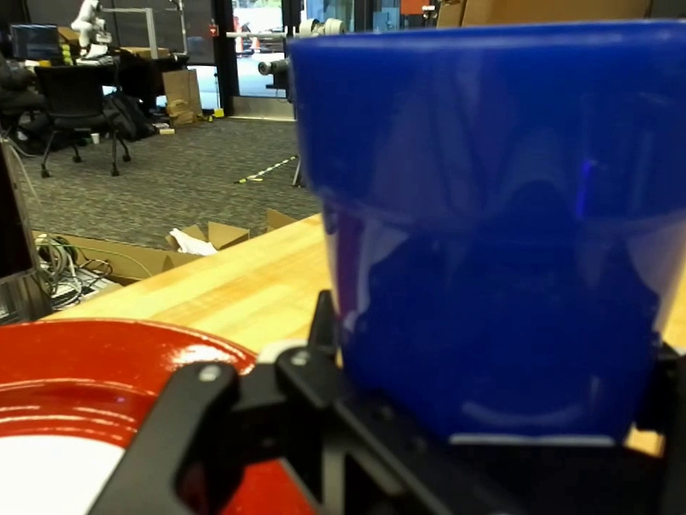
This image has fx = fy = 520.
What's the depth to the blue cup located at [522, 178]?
From the viewpoint of this photo, the blue cup located at [522, 178] is 0.075 m away.
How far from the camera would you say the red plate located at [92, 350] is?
The red plate located at [92, 350] is at a depth of 0.234 m.
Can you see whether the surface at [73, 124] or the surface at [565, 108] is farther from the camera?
Seen from the camera, of the surface at [73, 124] and the surface at [565, 108] the further one is the surface at [73, 124].
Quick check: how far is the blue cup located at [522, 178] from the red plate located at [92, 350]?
The blue cup located at [522, 178] and the red plate located at [92, 350] sit about 0.214 m from each other.
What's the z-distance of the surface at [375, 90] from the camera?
The scene depth at the surface at [375, 90] is 0.077 m.
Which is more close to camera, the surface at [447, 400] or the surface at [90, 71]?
Of the surface at [447, 400] and the surface at [90, 71], the camera is closer to the surface at [447, 400].
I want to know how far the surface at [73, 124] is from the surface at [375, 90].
The actual distance between the surface at [73, 124] and the surface at [375, 90] is close to 5.026 m.
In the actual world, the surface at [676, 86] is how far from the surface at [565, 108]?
A string stretched from the surface at [676, 86] to the surface at [565, 108] would measure 0.015 m.
